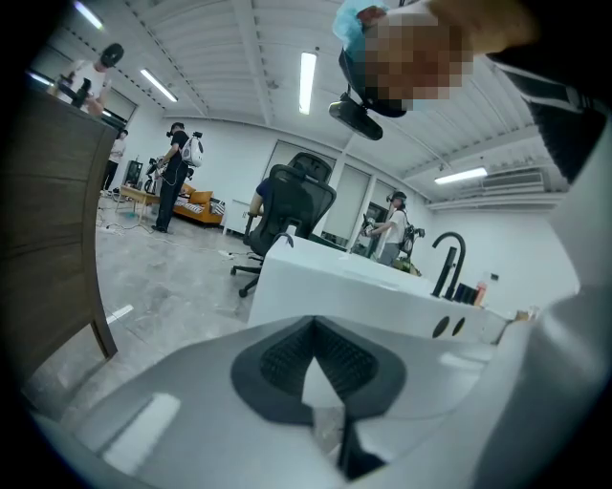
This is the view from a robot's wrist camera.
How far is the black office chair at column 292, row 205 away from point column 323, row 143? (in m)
Roughly 2.87 meters.

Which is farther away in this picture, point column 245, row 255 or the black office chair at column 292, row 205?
Point column 245, row 255.

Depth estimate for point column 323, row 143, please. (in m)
Roughly 2.92 meters.

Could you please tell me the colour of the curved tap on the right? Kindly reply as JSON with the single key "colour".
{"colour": "black"}

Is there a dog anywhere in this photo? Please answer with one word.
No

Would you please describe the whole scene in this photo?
This is a wide-angle view of a bright indoor room with white walls, a shiny grey floor and long ceiling lights. Several people are standing around the room, some wearing headgear and backpacks, with an office chair, a white counter with a tap and an orange sofa among the furnishings. A dark gripper is visible at the bottom of the view.

